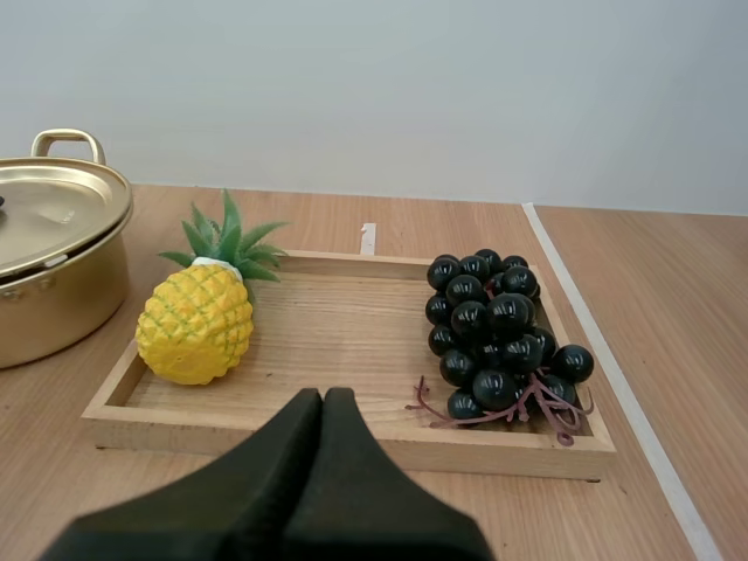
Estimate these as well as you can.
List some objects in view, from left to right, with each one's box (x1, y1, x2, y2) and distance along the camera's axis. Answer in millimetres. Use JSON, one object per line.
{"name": "gold metal pot", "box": [0, 129, 132, 368], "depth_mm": 244}
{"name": "wooden tray", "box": [83, 251, 615, 479], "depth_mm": 304}
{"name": "yellow toy pineapple", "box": [136, 191, 285, 385], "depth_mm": 223}
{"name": "black grape bunch", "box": [407, 249, 594, 446], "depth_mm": 237}

